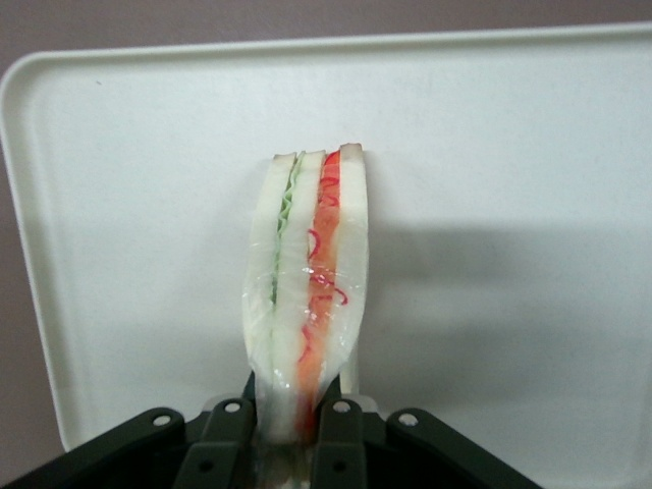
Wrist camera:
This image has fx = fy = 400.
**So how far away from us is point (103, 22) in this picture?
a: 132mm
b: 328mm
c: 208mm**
c: 208mm

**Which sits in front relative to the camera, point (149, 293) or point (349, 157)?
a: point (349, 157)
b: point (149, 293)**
a: point (349, 157)

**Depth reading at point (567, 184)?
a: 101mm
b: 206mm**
b: 206mm

